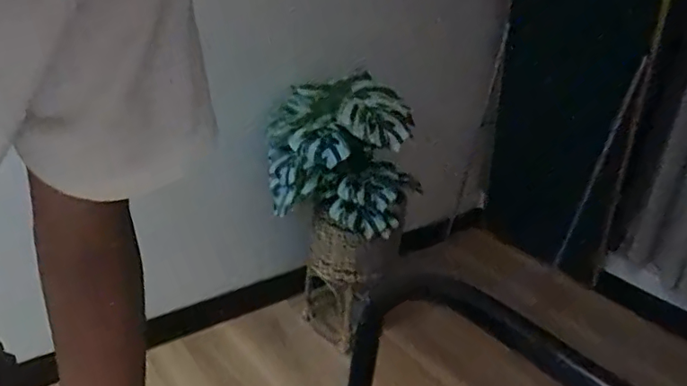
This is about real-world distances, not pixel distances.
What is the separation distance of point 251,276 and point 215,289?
0.341 feet

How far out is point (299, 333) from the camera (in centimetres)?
144.2

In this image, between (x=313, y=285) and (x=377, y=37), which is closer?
(x=377, y=37)

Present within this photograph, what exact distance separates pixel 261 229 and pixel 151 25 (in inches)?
45.99

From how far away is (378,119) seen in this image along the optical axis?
1129mm

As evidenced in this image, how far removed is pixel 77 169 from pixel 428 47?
3.415ft

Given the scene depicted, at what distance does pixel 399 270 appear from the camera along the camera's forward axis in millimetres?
1353

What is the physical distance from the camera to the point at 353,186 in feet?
3.930

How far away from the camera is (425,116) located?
1.303 metres

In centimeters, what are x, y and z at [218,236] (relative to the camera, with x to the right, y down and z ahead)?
(-31.9, 11.1, 144.5)

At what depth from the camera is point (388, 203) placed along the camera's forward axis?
1.210 metres

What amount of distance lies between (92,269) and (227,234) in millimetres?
1076

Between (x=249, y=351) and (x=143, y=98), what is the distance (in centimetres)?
119.9

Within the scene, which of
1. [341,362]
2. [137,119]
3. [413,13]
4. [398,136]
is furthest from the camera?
[341,362]

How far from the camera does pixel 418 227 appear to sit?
1353 millimetres

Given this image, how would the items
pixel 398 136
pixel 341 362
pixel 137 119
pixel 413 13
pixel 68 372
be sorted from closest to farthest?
pixel 137 119 < pixel 68 372 < pixel 398 136 < pixel 413 13 < pixel 341 362

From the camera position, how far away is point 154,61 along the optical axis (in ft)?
0.904

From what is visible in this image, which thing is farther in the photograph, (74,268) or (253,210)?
(253,210)

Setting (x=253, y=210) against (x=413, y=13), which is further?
(x=253, y=210)

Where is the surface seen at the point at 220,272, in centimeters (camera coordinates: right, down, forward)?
(-31.6, 20.4, 144.8)

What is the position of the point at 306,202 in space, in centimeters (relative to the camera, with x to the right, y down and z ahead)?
(-8.9, 2.3, 136.7)

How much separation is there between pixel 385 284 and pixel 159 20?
3.752 feet

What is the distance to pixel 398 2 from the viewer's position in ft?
4.167
